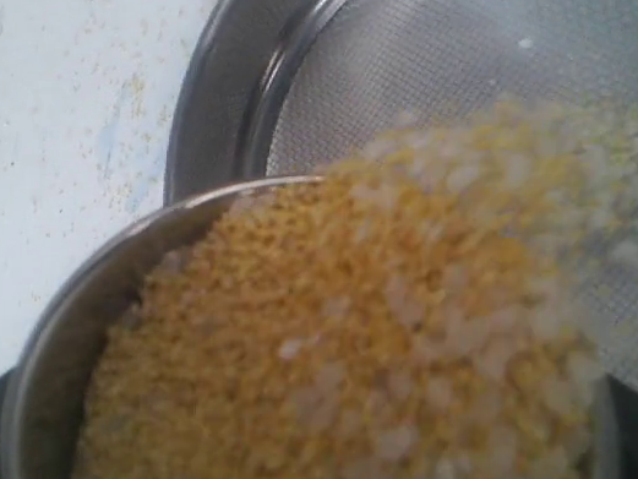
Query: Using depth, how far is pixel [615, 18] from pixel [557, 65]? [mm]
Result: 20 mm
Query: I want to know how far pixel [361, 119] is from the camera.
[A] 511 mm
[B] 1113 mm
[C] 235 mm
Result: [C] 235 mm
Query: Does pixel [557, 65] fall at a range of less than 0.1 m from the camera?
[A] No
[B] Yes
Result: [A] No
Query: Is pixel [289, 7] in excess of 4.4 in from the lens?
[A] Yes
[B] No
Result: [A] Yes
